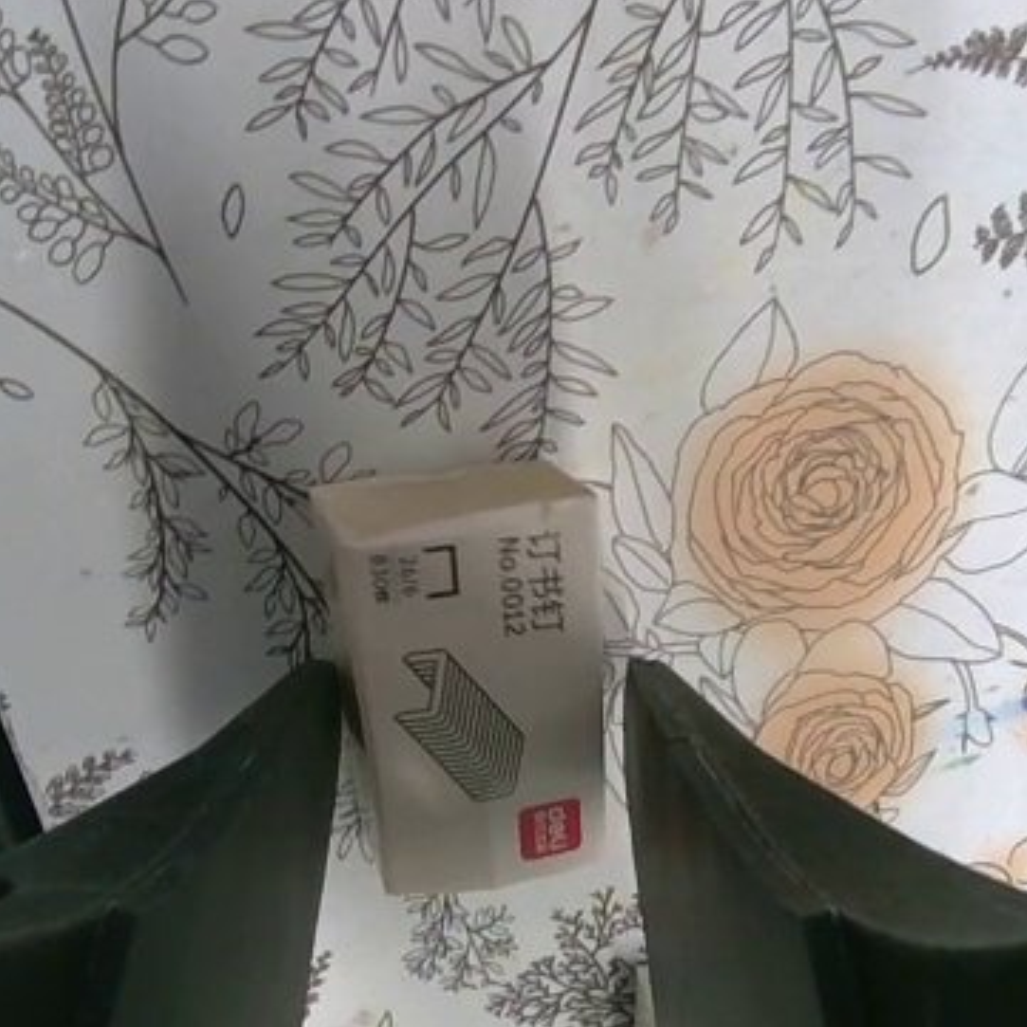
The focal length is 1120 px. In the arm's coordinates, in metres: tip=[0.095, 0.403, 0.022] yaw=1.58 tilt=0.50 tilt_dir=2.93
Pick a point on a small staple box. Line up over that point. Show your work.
Small staple box: pixel (462, 573)
Spot straight below the gripper: (480, 685)
Gap right in the image ≈ -0.003 m
Gap up in the image ≈ 0.022 m
Image right, in the arm's axes = (cos(yaw), sin(yaw)) = (cos(1.58), sin(1.58)) = (-0.009, 1.000)
Image up, in the arm's axes = (-sin(yaw), cos(yaw)) = (-1.000, -0.009)
Move = gap right · image right + gap up · image up = -0.003 · (-0.009, 1.000) + 0.022 · (-1.000, -0.009) = (-0.022, -0.003) m
Target = tip + move = (0.095, 0.403) + (-0.022, -0.003) = (0.073, 0.400) m
Distance to move = √((-0.022)² + (-0.003)²) = 0.022 m
Lined up before moving (within 0.02 m)? 0.022 ≥ 0.02, so no
